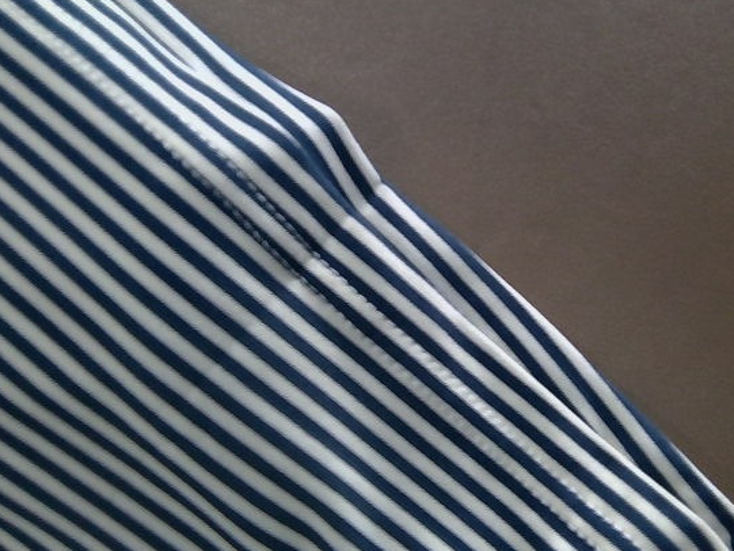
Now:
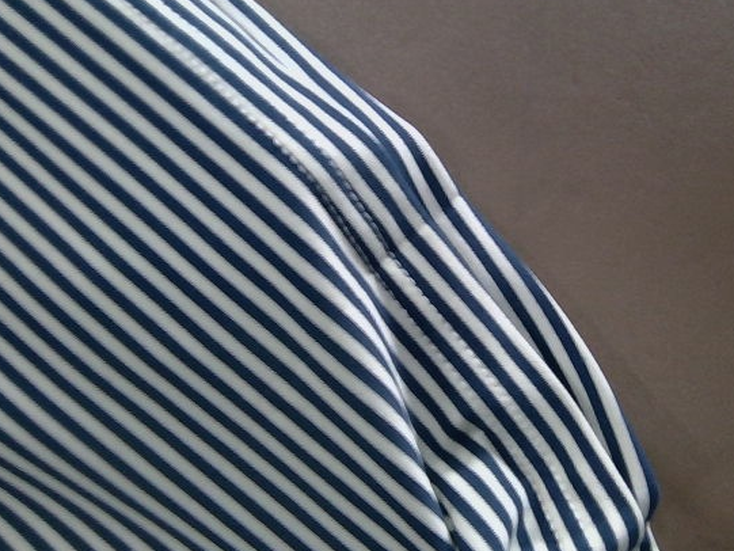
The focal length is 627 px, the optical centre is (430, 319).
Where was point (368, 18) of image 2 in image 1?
[310, 36]
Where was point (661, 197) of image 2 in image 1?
[627, 229]
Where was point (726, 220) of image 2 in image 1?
[696, 253]
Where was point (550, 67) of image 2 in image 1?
[507, 89]
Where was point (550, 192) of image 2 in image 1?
[508, 223]
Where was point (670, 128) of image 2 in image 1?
[636, 154]
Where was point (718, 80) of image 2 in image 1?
[686, 104]
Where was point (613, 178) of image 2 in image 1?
[576, 208]
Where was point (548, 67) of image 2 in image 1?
[505, 89]
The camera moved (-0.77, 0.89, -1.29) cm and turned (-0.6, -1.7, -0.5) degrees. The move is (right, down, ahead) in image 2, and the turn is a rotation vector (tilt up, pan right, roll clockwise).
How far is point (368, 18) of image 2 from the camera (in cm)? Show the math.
Match in image 1: (310, 36)
Lens distortion: small
With the camera's turn undone = (310, 36) rotated by (0.6, 1.7, 0.5) degrees = (331, 29)
Disparity in x = 331 - 368 = -37 px
Pixels from centre = 331 - 430 = -99 px
Depth = (focal length · move right - pixels from centre · move ahead) / disparity = (627 · (-0.77) - (-99) · (-1.29)) / (-37) = (-482.79 - 127.71) / (-37) = -610.5 / (-37) = 16.5 cm
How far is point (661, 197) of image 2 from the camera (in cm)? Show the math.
Match in image 1: (627, 229)
Lens distortion: small
With the camera's turn undone = (627, 229) rotated by (0.6, 1.7, 0.5) degrees = (649, 223)
Disparity in y = 223 - 197 = 26 px
Pixels from centre = 223 - 319 = -96 px
Depth = (focal length · move down - pixels from centre · move ahead) / disparity = (627 · 0.89 - (-96) · (-1.29)) / 26 = (558.03 - 123.84) / 26 = 434.19 / 26 = 16.7 cm
